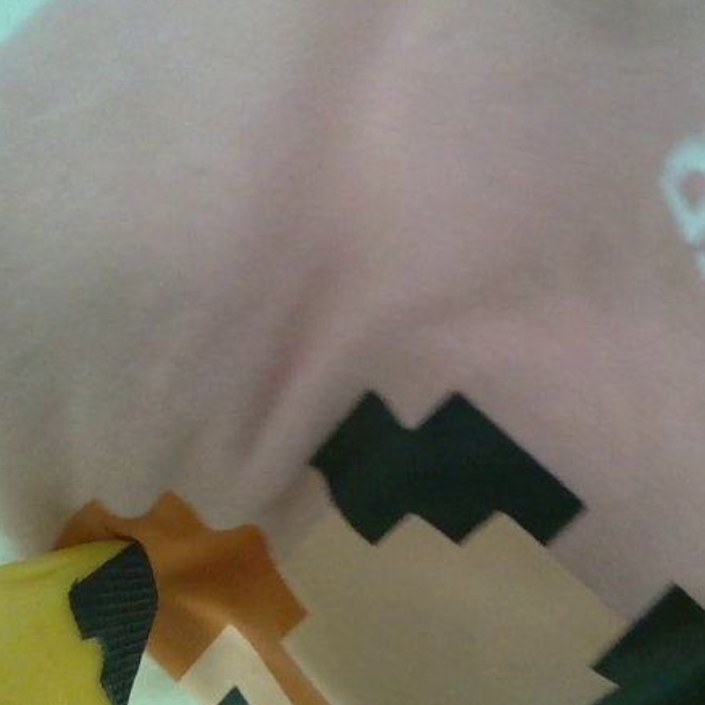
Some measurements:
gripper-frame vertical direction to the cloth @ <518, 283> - up
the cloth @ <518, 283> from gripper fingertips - 4 cm
